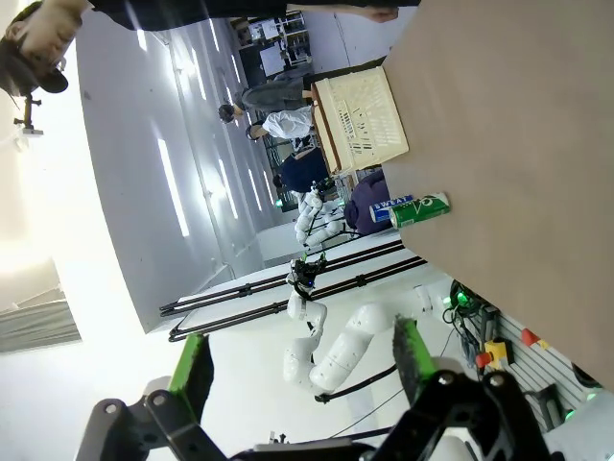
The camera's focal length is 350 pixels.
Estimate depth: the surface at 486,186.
Approximately 0.54 m.
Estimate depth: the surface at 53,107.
Approximately 2.09 m.
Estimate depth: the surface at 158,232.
Approximately 2.96 m.
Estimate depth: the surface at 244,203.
Approximately 5.68 m.
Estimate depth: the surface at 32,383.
Approximately 2.38 m.
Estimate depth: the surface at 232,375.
Approximately 1.93 m.
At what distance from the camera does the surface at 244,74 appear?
Approximately 6.90 m.
